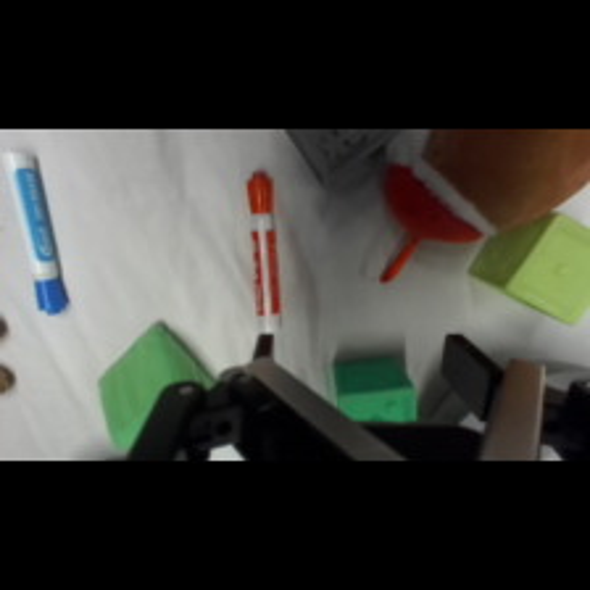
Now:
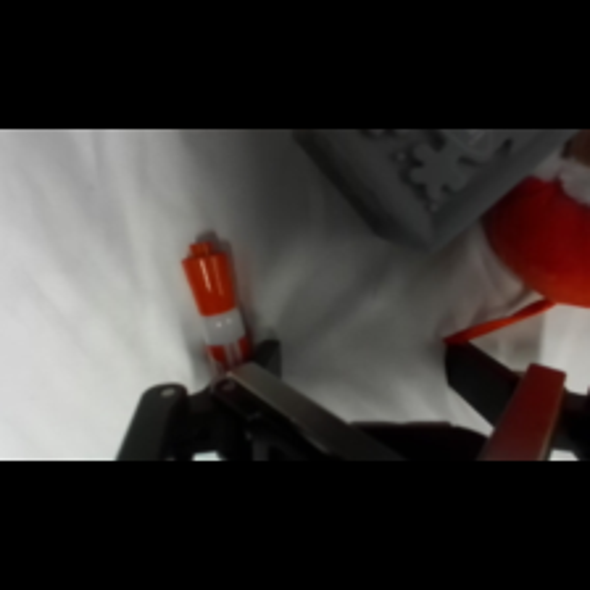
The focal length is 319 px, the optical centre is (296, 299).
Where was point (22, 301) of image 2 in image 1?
[109, 195]
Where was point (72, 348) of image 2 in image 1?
[131, 226]
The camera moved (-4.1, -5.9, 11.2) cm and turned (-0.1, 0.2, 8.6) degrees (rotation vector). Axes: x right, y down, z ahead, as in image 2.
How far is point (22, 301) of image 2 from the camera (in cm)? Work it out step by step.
In image 1: (109, 195)
Lens distortion: small
Corrected for the turn = (109, 195) rotated by (0.1, -0.2, -8.6) degrees = (94, 223)
Disparity in y = 223 - 301 = -78 px
Pixels from centre = 223 - 299 = -76 px
Depth = (focal length * move down - pixels from centre * move ahead) / disparity = (319 * (-5.9) - (-76) * 11.2) / (-78) = (-1882.1 - (-851.2)) / (-78) = -1030.9 / (-78) = 13.2 cm
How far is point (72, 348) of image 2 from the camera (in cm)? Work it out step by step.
In image 1: (131, 226)
Lens distortion: small
Corrected for the turn = (131, 226) rotated by (0.1, -0.2, -8.6) degrees = (120, 251)
Disparity in y = 251 - 348 = -97 px
Pixels from centre = 251 - 299 = -48 px
Depth = (focal length * move down - pixels from centre * move ahead) / disparity = (319 * (-5.9) - (-48) * 11.2) / (-97) = (-1882.1 - (-537.6)) / (-97) = -1344.5 / (-97) = 13.9 cm
